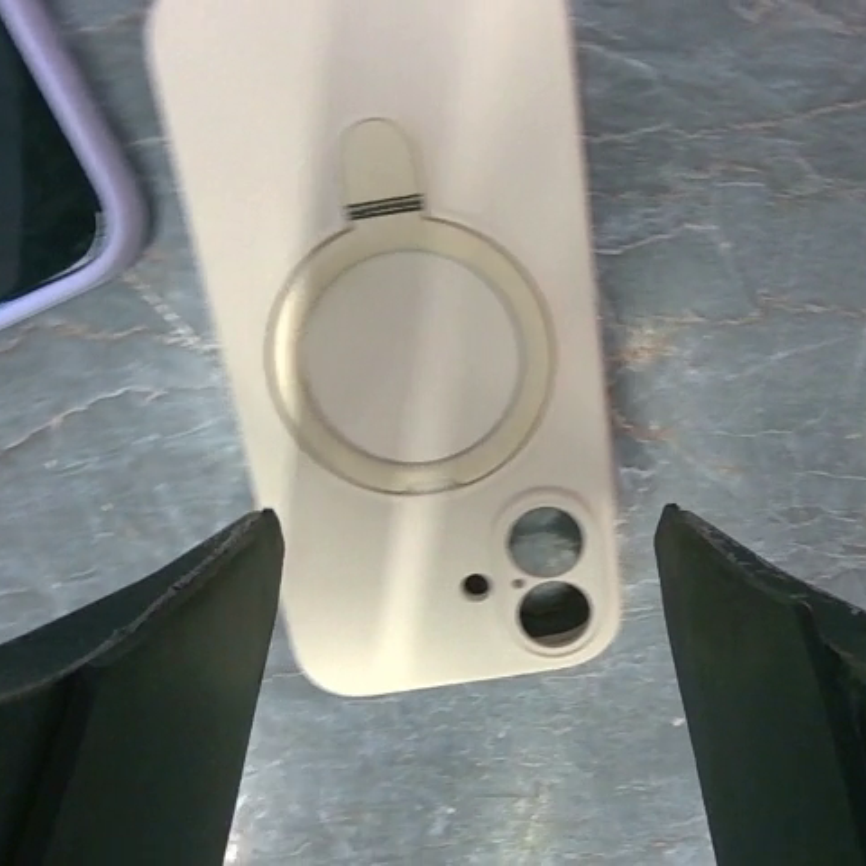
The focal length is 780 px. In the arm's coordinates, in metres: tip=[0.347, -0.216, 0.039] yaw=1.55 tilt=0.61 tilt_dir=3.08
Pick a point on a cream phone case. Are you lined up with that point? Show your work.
Cream phone case: at (374, 116)
Where the gripper would land if lowered vertically: (468, 498)
Gap right in the image ≈ -0.017 m
Gap up in the image ≈ 0.077 m
Image right, in the arm's axes = (cos(yaw), sin(yaw)) = (cos(1.55), sin(1.55)) = (0.021, 1.000)
Image up, in the arm's axes = (-sin(yaw), cos(yaw)) = (-1.000, 0.021)
Move = gap right × image right + gap up × image up = -0.017 × (0.021, 1.000) + 0.077 × (-1.000, 0.021) = (-0.077, -0.015) m
Target = tip + move = (0.347, -0.216) + (-0.077, -0.015) = (0.270, -0.231) m
Distance to move = √((-0.077)² + (-0.015)²) = 0.078 m
Lined up (within 0.02 m)? 0.078 ≥ 0.02, so no
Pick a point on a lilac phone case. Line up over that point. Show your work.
Lilac phone case: at (38, 44)
Where the gripper would land if lowered vertically: (468, 498)
Gap right in the image ≈ -0.077 m
Gap up in the image ≈ 0.088 m
Image right, in the arm's axes = (cos(yaw), sin(yaw)) = (cos(1.55), sin(1.55)) = (0.021, 1.000)
Image up, in the arm's axes = (-sin(yaw), cos(yaw)) = (-1.000, 0.021)
Move = gap right × image right + gap up × image up = -0.077 × (0.021, 1.000) + 0.088 × (-1.000, 0.021) = (-0.090, -0.075) m
Target = tip + move = (0.347, -0.216) + (-0.090, -0.075) = (0.257, -0.291) m
Distance to move = √((-0.090)² + (-0.075)²) = 0.117 m
Lined up before moving (within 0.02 m)? 0.117 ≥ 0.02, so no
